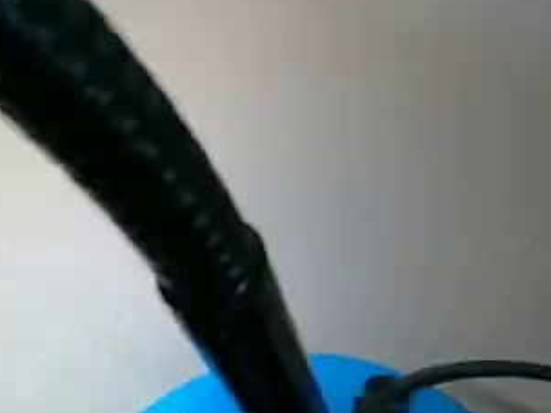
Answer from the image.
<question>depth from camera for the black stem seen at (110,86)</question>
<answer>Roughly 56 mm</answer>
<question>How much more depth does the point at (106,248) have than the point at (437,253)?</question>
<answer>Roughly 37 mm</answer>
<question>Of the point at (326,244) and the point at (270,339), which has the smaller depth?</question>
<answer>The point at (270,339)</answer>
<question>How far into the scene is the point at (164,395), counting from the camera?</question>
<answer>Roughly 214 mm</answer>
<question>camera to the point at (386,366) distance pls</question>
<answer>Roughly 187 mm</answer>
